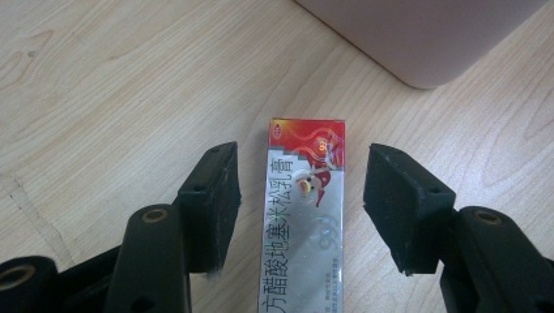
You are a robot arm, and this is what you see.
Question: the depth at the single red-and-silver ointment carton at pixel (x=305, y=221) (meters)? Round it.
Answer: About 0.14 meters.

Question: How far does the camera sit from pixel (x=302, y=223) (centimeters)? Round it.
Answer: It's about 14 centimeters away.

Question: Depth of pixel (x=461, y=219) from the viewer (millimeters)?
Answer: 69 millimeters, roughly.

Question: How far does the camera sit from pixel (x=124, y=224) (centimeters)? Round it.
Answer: 17 centimeters.

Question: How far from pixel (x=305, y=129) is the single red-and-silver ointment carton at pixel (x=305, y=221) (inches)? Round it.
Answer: Around 2 inches.

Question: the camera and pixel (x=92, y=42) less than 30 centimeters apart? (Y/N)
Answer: Y.

